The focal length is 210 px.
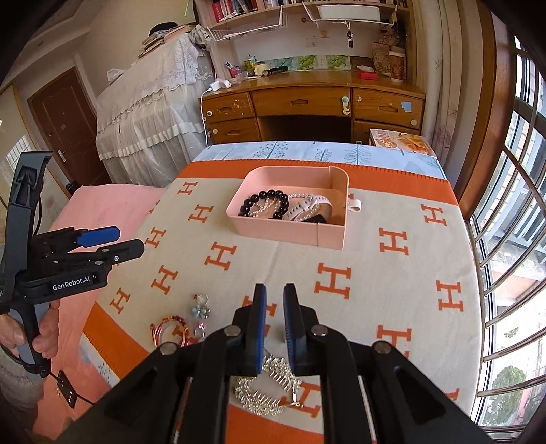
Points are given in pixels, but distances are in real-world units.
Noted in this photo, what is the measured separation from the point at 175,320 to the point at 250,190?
9.99 inches

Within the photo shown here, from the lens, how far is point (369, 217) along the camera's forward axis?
1.016ft

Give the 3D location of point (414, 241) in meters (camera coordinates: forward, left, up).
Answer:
(0.265, -0.213, -0.009)

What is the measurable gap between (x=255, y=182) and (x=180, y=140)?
1074 millimetres

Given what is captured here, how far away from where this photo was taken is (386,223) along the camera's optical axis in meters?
0.296

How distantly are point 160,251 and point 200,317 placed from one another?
6.63 inches

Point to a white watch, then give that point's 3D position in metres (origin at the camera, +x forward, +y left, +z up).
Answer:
(307, 204), at (0.273, -0.045, 0.041)

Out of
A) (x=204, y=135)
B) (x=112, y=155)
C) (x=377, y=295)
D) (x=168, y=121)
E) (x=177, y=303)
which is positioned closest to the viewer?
(x=377, y=295)

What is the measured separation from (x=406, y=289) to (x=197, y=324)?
0.284 meters

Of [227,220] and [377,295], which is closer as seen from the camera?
[377,295]

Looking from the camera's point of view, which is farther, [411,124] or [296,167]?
[411,124]

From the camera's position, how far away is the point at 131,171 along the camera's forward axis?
4.950ft

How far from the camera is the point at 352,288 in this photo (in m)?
0.247

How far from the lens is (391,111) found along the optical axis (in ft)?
2.286

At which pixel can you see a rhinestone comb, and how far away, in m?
[269,382], 0.194 m

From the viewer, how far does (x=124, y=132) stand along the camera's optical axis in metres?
1.215

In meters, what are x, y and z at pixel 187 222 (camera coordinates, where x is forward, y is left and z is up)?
(0.386, 0.170, 0.025)

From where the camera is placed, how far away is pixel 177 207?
0.425 m

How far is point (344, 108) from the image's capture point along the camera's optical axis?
0.785 m
